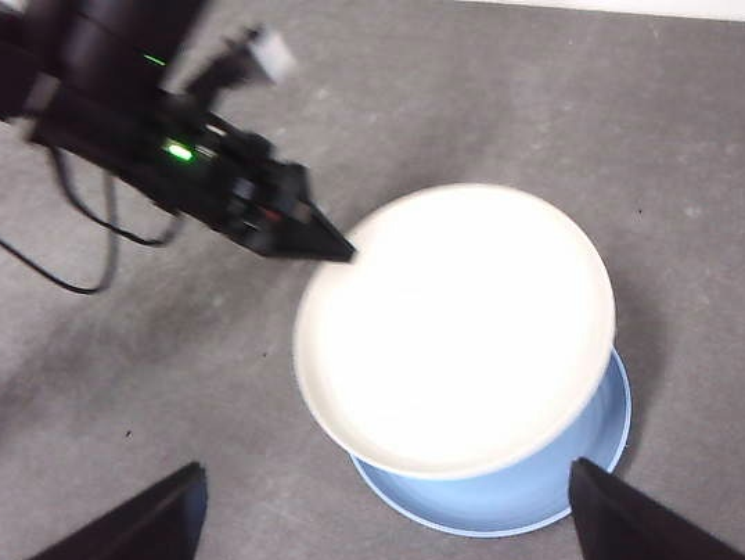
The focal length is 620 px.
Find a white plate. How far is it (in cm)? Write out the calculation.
Pixel: (457, 327)
Edges: (342, 446), (568, 219)
Size in pixels = sqrt((568 - 342)^2 + (446 - 219)^2) = 320 px
True size ≈ 19.4 cm
Distance from the camera = focal length * true size / size in pixels = 620 * 19.4 / 320 = 37.6 cm
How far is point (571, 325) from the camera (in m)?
0.372
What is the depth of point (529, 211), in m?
0.395
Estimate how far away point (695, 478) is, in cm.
40.4
